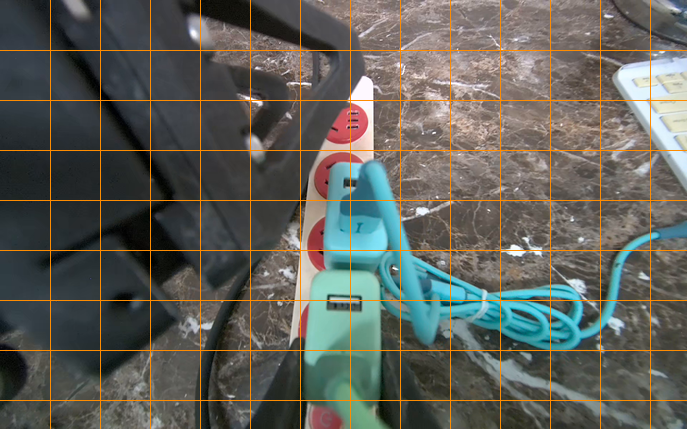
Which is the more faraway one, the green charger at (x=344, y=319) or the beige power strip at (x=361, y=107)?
The beige power strip

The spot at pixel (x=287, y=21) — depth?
~6.4 cm

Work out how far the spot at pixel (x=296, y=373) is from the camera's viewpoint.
~7.4 cm

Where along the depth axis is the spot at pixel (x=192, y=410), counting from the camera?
~14.9 cm

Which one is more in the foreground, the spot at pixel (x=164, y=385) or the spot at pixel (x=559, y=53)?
The spot at pixel (x=164, y=385)

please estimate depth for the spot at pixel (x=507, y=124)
~19.8 cm

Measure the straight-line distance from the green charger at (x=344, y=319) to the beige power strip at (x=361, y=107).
~15.5 cm

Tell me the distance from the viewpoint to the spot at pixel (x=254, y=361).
~15.5 cm

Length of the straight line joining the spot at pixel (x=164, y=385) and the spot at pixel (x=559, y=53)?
~40.4 cm

